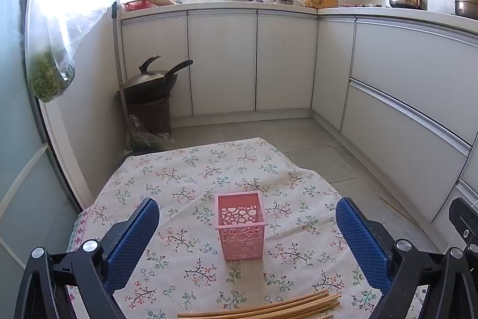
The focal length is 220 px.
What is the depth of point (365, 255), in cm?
7.5
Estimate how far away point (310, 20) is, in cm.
117.8
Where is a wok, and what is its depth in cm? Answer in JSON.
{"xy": [150, 82], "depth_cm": 88.8}
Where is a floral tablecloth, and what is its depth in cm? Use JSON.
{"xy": [185, 170], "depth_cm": 55.2}
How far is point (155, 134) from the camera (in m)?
1.05
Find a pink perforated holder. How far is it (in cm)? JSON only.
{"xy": [240, 231], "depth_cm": 29.8}
